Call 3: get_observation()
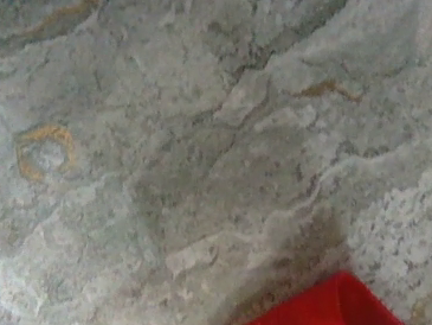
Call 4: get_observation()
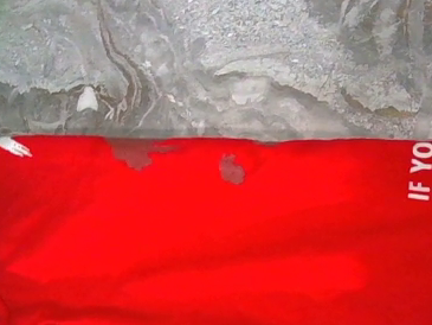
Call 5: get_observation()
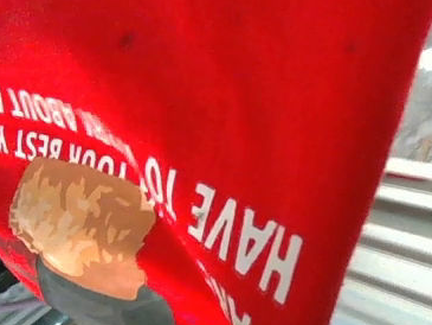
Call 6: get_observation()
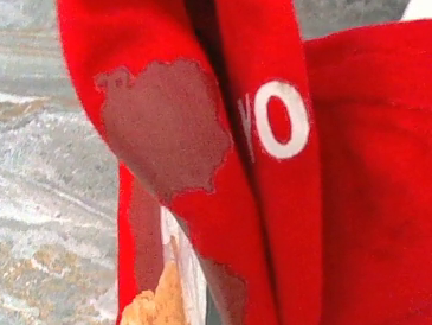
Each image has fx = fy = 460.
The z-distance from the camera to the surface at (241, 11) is sixty-three millimetres.
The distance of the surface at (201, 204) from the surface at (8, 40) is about three hundred millimetres.
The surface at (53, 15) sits three hundred twenty-four millimetres from the camera.
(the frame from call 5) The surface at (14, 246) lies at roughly one hundred forty-six millimetres from the camera.
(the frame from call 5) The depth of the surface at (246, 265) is seventy-seven millimetres.
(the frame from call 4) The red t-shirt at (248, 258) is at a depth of two hundred thirty-six millimetres.
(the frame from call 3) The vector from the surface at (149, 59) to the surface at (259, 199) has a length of thirty-three millimetres.
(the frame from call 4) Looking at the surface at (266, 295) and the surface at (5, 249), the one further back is the surface at (5, 249).
